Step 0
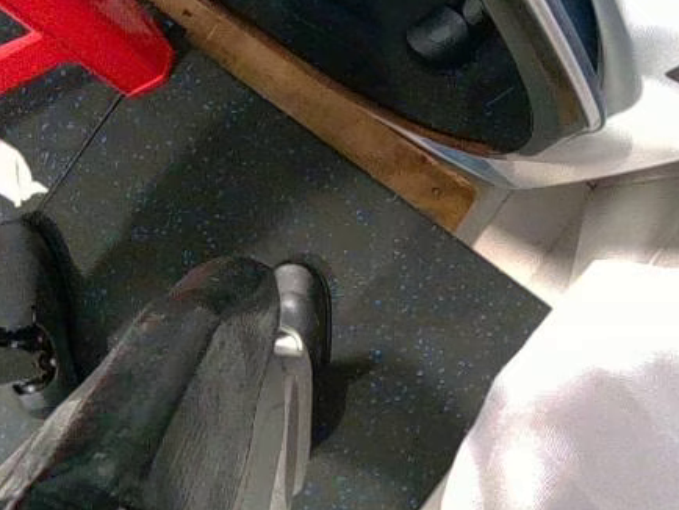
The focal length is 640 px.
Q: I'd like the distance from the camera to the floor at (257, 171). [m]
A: 0.627 metres
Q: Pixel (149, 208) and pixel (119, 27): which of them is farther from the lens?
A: pixel (149, 208)
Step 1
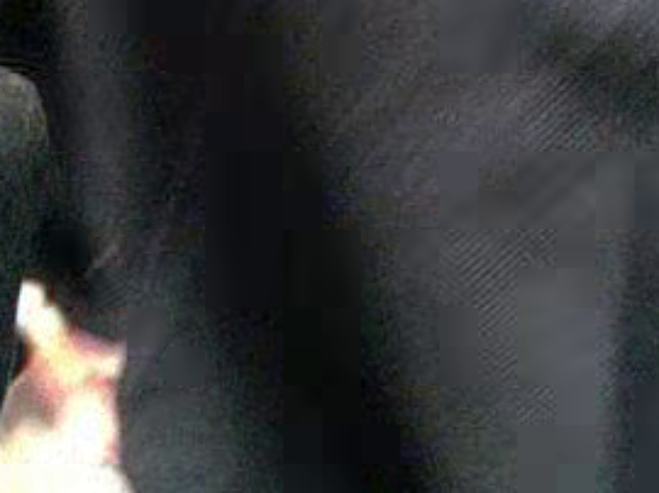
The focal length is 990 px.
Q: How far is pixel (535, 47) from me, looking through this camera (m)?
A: 0.105 metres
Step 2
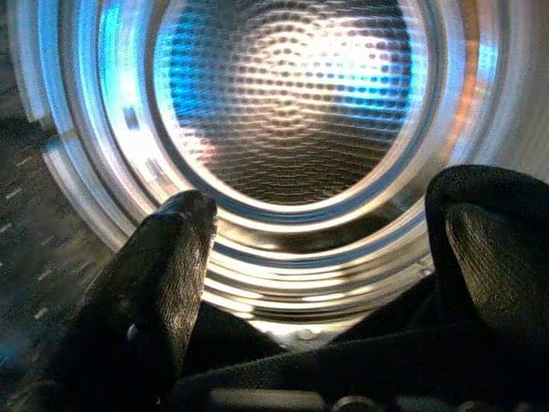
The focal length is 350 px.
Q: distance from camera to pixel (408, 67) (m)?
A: 0.394 metres
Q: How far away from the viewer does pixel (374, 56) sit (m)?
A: 0.396 metres
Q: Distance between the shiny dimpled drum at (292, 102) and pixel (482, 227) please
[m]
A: 0.384 metres
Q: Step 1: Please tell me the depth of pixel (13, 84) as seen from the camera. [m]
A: 0.092 metres
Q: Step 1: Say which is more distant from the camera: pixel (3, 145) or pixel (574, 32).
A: pixel (574, 32)
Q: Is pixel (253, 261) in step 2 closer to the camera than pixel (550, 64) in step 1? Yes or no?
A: no
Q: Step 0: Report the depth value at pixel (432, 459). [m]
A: 0.641 metres
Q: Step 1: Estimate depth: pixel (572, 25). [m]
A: 0.104 metres
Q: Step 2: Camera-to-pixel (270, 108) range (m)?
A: 0.442 metres
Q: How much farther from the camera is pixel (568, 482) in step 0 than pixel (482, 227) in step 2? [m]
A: 0.144 metres
